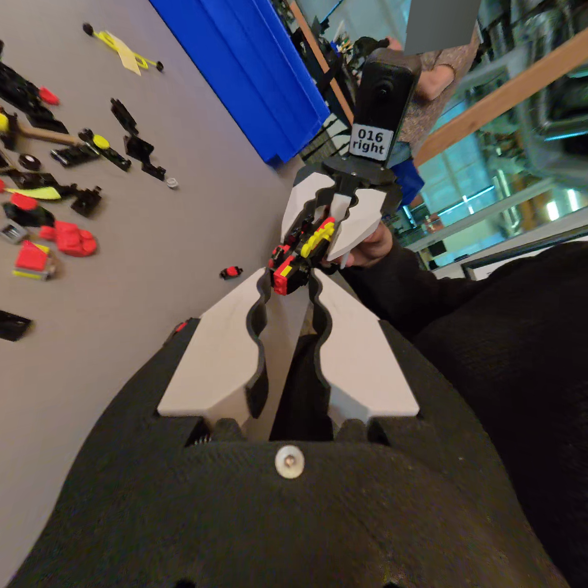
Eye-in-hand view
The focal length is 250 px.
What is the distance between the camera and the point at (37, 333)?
about 0.104 meters

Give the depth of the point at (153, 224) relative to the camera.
about 0.173 meters

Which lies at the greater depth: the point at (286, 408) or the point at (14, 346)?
the point at (286, 408)

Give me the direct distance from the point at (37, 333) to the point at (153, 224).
about 0.095 meters

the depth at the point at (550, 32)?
about 2.522 meters

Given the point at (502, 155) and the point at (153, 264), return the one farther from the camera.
the point at (502, 155)

